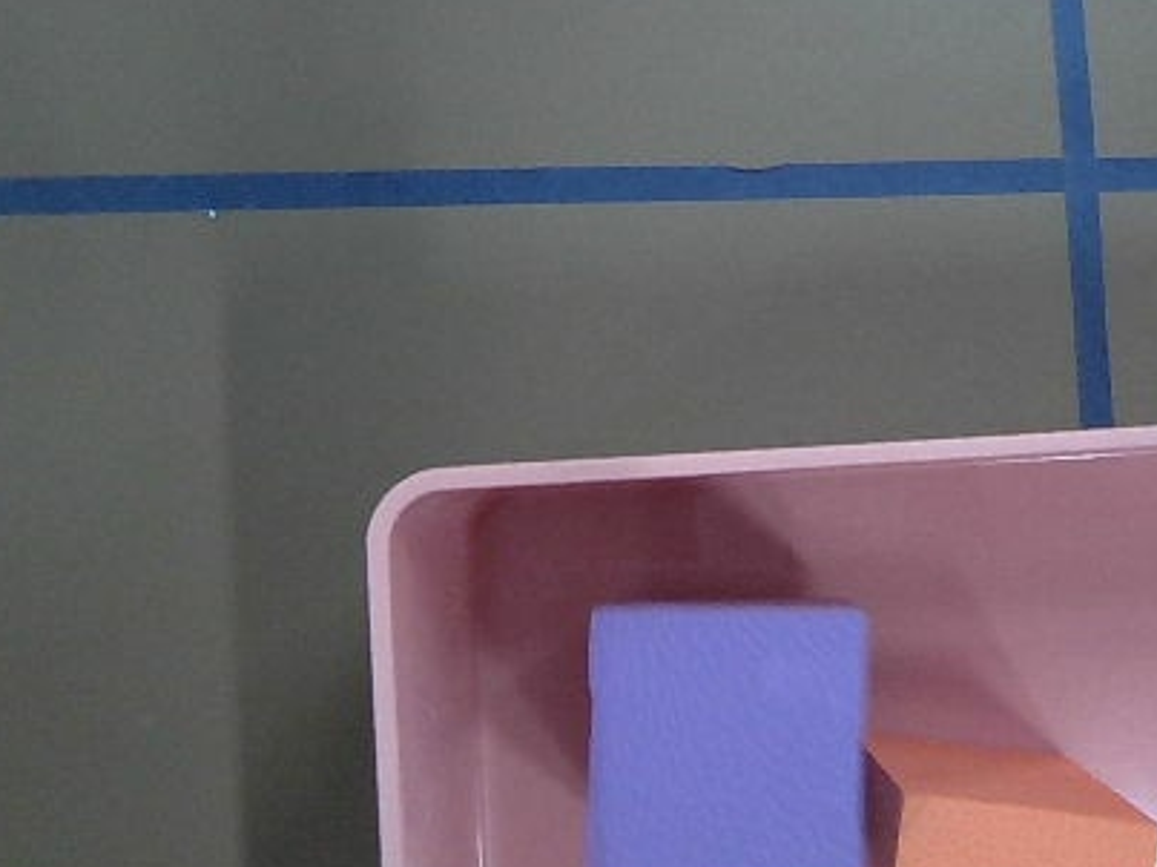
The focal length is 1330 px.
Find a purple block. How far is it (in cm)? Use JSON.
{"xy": [727, 707], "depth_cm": 30.2}
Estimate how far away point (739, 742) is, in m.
0.301
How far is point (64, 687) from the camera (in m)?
0.348
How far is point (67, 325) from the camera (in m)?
0.357
